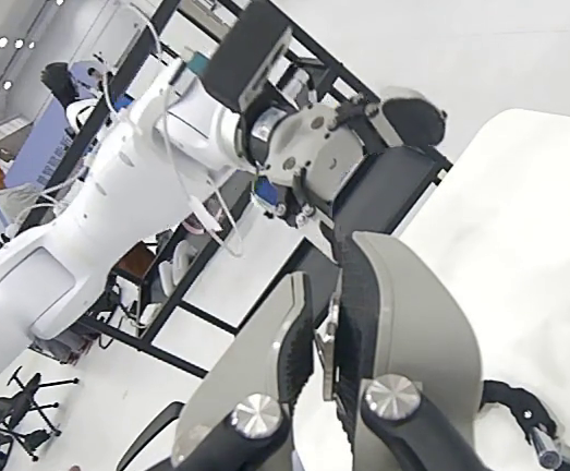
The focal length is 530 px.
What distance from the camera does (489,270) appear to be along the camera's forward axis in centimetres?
63.5

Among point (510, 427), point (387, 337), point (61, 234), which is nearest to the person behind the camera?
point (387, 337)

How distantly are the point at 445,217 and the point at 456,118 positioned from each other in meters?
1.406

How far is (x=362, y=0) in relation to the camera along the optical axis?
382.5 centimetres

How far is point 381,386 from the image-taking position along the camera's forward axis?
0.080m

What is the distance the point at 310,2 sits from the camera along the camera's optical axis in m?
5.008

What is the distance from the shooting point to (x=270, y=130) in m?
0.435

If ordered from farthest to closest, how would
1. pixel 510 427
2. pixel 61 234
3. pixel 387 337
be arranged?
pixel 61 234
pixel 510 427
pixel 387 337

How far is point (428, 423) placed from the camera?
2.93 inches

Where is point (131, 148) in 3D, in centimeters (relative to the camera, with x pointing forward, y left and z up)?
(50.8, 14.4, 8.2)

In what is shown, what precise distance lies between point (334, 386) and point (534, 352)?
1.565ft

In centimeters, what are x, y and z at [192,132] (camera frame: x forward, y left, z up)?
(48.7, 8.4, 9.4)

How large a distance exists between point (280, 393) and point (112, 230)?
20.15 inches

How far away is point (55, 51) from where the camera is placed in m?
6.426

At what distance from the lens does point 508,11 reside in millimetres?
2129

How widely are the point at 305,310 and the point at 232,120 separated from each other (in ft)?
1.189

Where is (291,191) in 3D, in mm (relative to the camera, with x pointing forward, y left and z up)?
(417, -4, 36)

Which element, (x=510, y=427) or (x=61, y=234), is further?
(x=61, y=234)

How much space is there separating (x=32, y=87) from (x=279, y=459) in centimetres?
724.6

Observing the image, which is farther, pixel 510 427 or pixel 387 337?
pixel 510 427

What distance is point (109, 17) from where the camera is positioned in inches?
247.68

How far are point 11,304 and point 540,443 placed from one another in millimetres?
559
